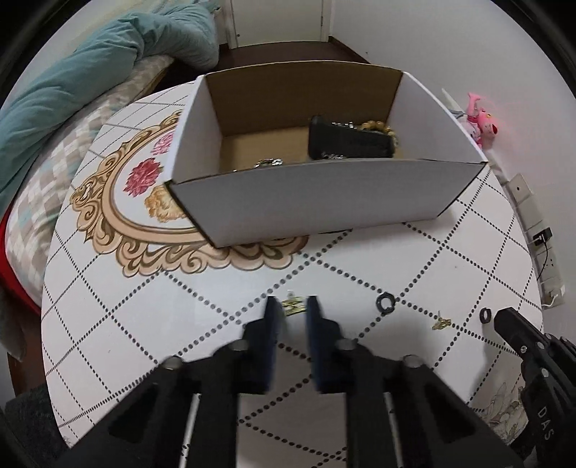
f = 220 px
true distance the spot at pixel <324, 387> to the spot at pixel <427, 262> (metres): 0.122
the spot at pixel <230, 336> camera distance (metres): 0.122
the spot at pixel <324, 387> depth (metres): 0.065
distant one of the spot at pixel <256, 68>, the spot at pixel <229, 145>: spot at pixel <229, 145>
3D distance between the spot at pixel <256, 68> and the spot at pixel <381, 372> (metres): 0.202
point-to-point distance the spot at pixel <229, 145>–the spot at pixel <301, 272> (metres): 0.131
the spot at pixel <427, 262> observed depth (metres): 0.139
